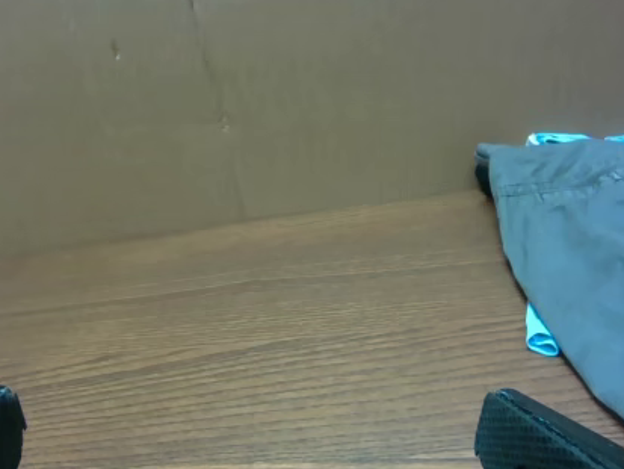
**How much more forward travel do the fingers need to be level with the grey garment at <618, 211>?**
about 30 cm

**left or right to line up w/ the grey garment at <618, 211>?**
right

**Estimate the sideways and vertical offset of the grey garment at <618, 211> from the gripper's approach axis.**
right: 30 cm, down: 8 cm

